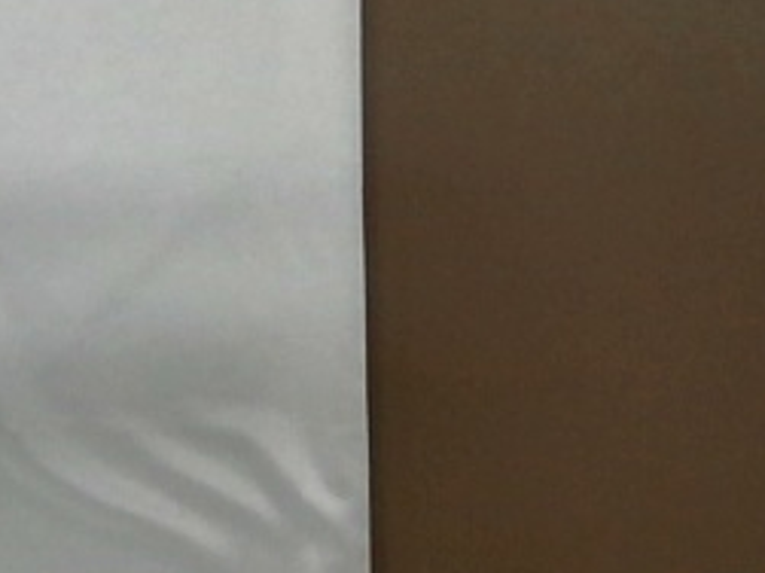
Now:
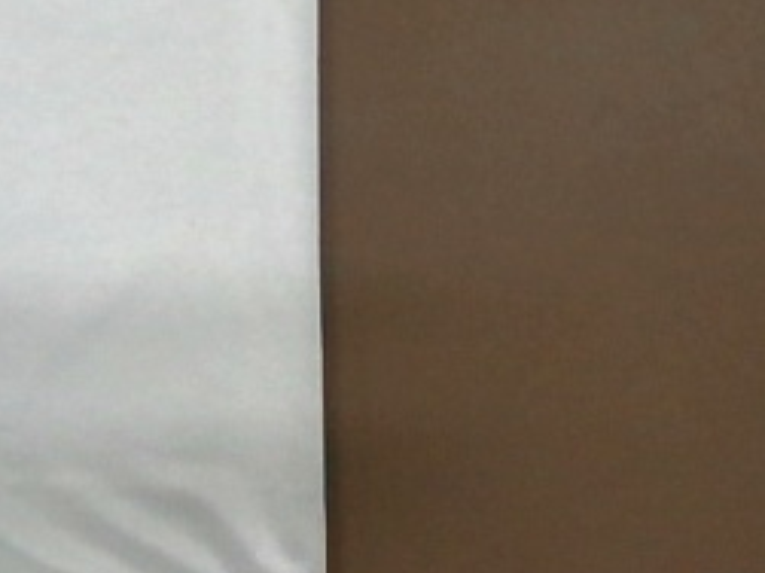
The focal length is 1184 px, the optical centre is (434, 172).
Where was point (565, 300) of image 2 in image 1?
[600, 248]
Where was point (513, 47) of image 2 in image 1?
[553, 1]
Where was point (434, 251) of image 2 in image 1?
[474, 201]
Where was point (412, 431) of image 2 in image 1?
[452, 373]
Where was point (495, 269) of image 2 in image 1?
[533, 219]
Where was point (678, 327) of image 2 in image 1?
[709, 275]
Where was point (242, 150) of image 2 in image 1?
[285, 103]
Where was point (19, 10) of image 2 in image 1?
out of view
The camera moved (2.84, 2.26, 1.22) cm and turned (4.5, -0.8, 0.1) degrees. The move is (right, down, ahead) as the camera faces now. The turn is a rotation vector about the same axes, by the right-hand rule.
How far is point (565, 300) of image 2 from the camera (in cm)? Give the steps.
Match in image 1: (600, 248)
Lens distortion: small
With the camera's turn undone = (600, 248) rotated by (-4.5, 0.8, -0.1) degrees = (619, 342)
Shift in x = 619 - 565 = 54 px
Pixels from centre = 619 - 434 = 185 px
Depth = (focal length · move right - pixels from centre · move ahead) / shift = (1184 · 2.84 - 185 · 1.22) / 54 = (3362.56 - 225.7) / 54 = 3136.86 / 54 = 58.1 cm
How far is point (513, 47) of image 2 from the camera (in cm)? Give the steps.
Match in image 1: (553, 1)
Lens distortion: small
With the camera's turn undone = (553, 1) rotated by (-4.5, 0.8, -0.1) degrees = (568, 95)
Shift in x = 568 - 513 = 55 px
Pixels from centre = 568 - 434 = 134 px
Depth = (focal length · move right - pixels from centre · move ahead) / shift = (1184 · 2.84 - 134 · 1.22) / 55 = (3362.56 - 163.48) / 55 = 3199.08 / 55 = 58.2 cm
